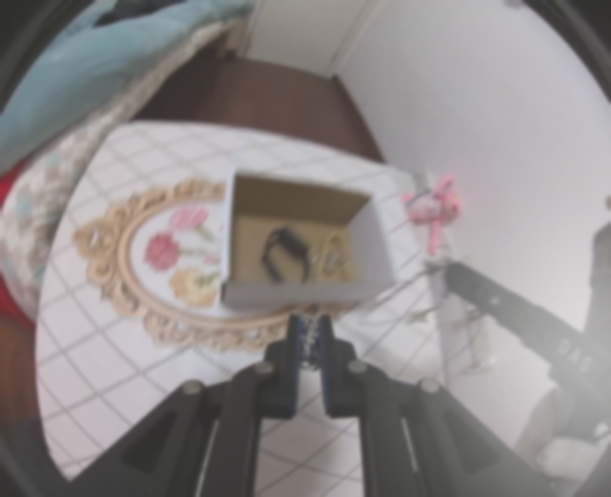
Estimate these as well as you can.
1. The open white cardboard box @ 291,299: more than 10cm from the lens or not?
yes
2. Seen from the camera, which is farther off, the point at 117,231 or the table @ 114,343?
the point at 117,231
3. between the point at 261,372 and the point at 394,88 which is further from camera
the point at 394,88
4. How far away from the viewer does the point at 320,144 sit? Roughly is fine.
116cm
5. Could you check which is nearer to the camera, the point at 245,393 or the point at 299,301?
the point at 245,393
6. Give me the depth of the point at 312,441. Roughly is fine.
19cm
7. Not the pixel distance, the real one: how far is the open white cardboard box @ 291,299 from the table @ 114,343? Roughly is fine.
19cm
